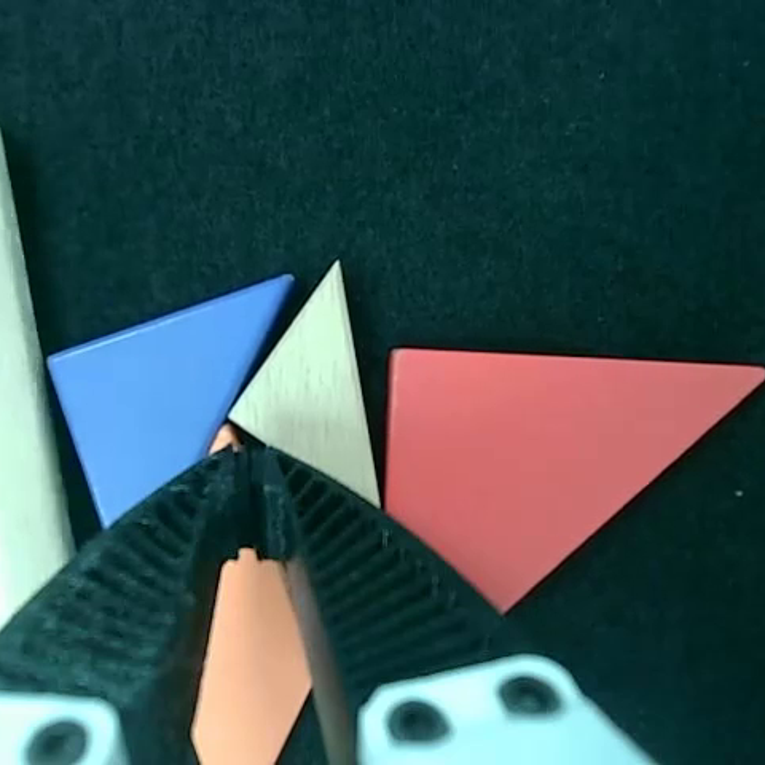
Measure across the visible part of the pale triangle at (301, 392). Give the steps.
Real size ≈ 2.3 cm
Edges: (233, 404), (358, 383)
Size in the image = √((358 - 233)² + (404 - 383)²) = 127 px
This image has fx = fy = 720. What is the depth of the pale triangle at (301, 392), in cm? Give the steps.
Depth = focal length × real size / size in the image = 720 × 2.3 / 127 = 13.0 cm
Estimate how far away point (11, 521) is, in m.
0.136
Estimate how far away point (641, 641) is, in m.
0.138
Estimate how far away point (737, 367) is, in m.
0.130
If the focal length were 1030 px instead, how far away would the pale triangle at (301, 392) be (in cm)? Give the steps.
Depth = focal length × real size / size in the image = 1030 × 2.3 / 127 = 18.7 cm
